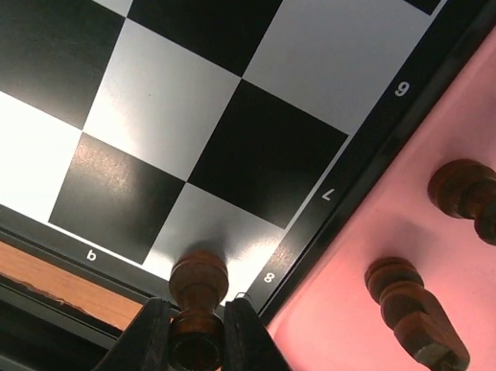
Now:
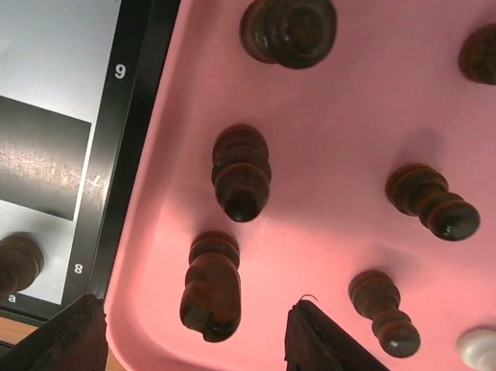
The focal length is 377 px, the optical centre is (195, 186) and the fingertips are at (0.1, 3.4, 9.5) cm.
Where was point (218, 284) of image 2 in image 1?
[438, 319]
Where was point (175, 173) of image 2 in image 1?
[383, 196]
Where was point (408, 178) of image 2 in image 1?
out of view
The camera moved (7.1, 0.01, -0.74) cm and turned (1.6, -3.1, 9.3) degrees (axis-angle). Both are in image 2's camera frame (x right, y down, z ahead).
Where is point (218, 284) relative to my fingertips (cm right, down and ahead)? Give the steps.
In image 1: (438, 319)
Lens distortion: small
Corrected for the turn = (438, 319) rotated by (-1.6, 3.1, -9.3) degrees = (491, 291)
Disparity in x = 491 - 218 = 273 px
Pixels from centre = 491 - 195 = 296 px
Depth = (focal length × move right - pixels from centre × move ahead) / disparity = (377 × 7.1 - 296 × (-0.74)) / 273 = (2676.7 - (-219.04)) / 273 = 2895.74 / 273 = 10.6 cm
Right of the camera = (x - centre x) × depth / focal length = (218 - 195) × 10.6 / 377 = 0.6 cm
Down from the camera = (y - centre y) × depth / focal length = (284 - 186) × 10.6 / 377 = 2.8 cm
From the fingertips = (right, down, depth) - fingertips = (0.6, 2.8, 10.6) - (0.1, 3.4, 9.5) = (0.5, -0.6, 1.1) cm
Between the fingers? maybe
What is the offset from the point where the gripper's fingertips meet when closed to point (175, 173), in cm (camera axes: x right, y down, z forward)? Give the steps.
In image 1: (383, 196)
Lens distortion: small
Corrected for the turn = (383, 196) rotated by (-1.6, 3.1, -9.3) degrees = (409, 174)
Disparity in x = 409 - 175 = 234 px
Pixels from centre = 409 - 195 = 214 px
Depth = (focal length × move right - pixels from centre × move ahead) / disparity = (377 × 7.1 - 214 × (-0.74)) / 234 = (2676.7 - (-158.36)) / 234 = 2835.06 / 234 = 12.1 cm
Right of the camera = (x - centre x) × depth / focal length = (175 - 195) × 12.1 / 377 = -0.6 cm
Down from the camera = (y - centre y) × depth / focal length = (173 - 186) × 12.1 / 377 = -0.4 cm
From the fingertips = (right, down, depth) - fingertips = (-0.6, -0.4, 12.1) - (0.1, 3.4, 9.5) = (-0.7, -3.8, 2.6) cm
Between the fingers? no
